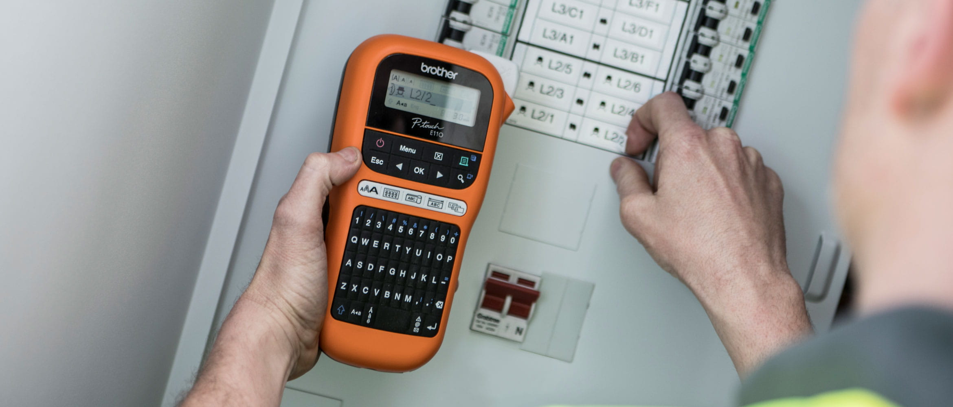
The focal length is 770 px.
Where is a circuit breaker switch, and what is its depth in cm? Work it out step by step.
Position in the image: (506, 303)
Endpoints: (492, 335), (519, 272)
Span in pixels = sqrt((519 - 492)**2 + (335 - 272)**2) = 69 px
Actual span ~ 4.6 cm
Distance = focal length * actual span / span in pixels = 770 * 4.6 / 69 = 51.3 cm
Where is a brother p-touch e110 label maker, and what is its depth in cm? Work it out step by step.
Position in the image: (406, 195)
Endpoints: (374, 367), (435, 44)
Span in pixels = sqrt((435 - 374)**2 + (367 - 44)**2) = 329 px
Actual span ~ 19.4 cm
Distance = focal length * actual span / span in pixels = 770 * 19.4 / 329 = 45.4 cm
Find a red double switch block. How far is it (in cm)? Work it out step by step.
Position in the image: (510, 290)
Endpoints: (483, 288), (536, 300)
Span in pixels = sqrt((536 - 483)**2 + (300 - 288)**2) = 54 px
Actual span ~ 3.6 cm
Distance = focal length * actual span / span in pixels = 770 * 3.6 / 54 = 51.3 cm
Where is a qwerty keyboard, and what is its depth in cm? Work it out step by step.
Position in the image: (396, 272)
Endpoints: (370, 327), (420, 217)
Span in pixels = sqrt((420 - 370)**2 + (327 - 217)**2) = 121 px
Actual span ~ 7.2 cm
Distance = focal length * actual span / span in pixels = 770 * 7.2 / 121 = 45.8 cm
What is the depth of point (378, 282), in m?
0.452
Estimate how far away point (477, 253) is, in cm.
51.9
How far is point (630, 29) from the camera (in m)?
0.508
